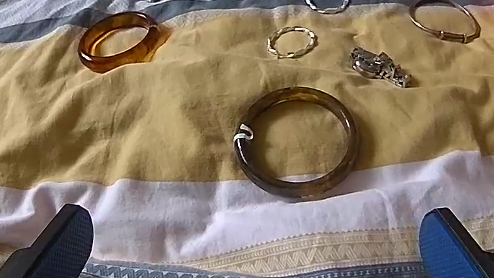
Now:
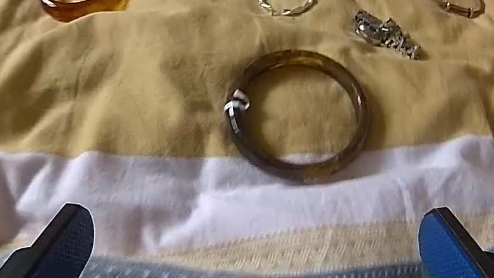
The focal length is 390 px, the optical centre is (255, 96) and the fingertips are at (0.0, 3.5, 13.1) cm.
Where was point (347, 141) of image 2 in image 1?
[338, 162]
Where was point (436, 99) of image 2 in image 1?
[422, 122]
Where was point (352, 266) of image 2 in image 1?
[336, 266]
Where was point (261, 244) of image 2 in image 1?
[262, 250]
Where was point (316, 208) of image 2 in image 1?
[307, 220]
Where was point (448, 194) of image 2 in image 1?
[430, 204]
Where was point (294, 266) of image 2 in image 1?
[288, 267]
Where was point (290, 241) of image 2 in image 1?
[284, 247]
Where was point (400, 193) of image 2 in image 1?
[383, 205]
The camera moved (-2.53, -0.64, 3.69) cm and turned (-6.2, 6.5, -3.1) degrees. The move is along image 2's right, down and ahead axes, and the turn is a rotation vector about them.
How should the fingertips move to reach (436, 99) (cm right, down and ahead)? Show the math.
Same point in image 1: (422, 122)
Lens distortion: noticeable, but triangulation still works here
With the camera's turn undone = (422, 122) rotated by (6.2, -6.5, 3.1) degrees = (371, 87)
Parallax in x = 371 - 436 = -65 px
Pixels from centre = 371 - 255 = 116 px
Depth = (focal length * move right - pixels from centre * move ahead) / parallax = (390 * (-2.53) - 116 * 3.69) / (-65) = (-986.7 - 428.04) / (-65) = -1414.74 / (-65) = 21.8 cm
Right of the camera ≈ 10.9 cm
Down from the camera ≈ 0.2 cm
From the fingertips = (right, down, depth) - fingertips = (10.9, 0.2, 21.8) - (0.0, 3.5, 13.1) = (10.9, -3.3, 8.7) cm
Between the fingers? no
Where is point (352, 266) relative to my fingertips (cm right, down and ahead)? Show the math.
Same point in image 1: (336, 266)
Lens distortion: noticeable, but triangulation still works here
With the camera's turn undone = (336, 266) rotated by (6.2, -6.5, 3.1) degrees = (281, 218)
Parallax in x = 281 - 352 = -71 px
Pixels from centre = 281 - 255 = 26 px
Depth = (focal length * move right - pixels from centre * move ahead) / parallax = (390 * (-2.53) - 26 * 3.69) / (-71) = (-986.7 - 95.94) / (-71) = -1082.64 / (-71) = 15.2 cm
Right of the camera ≈ 4.1 cm
Down from the camera ≈ 7.2 cm
From the fingertips = (right, down, depth) - fingertips = (4.1, 7.2, 15.2) - (0.0, 3.5, 13.1) = (4.1, 3.7, 2.1) cm
Between the fingers? no
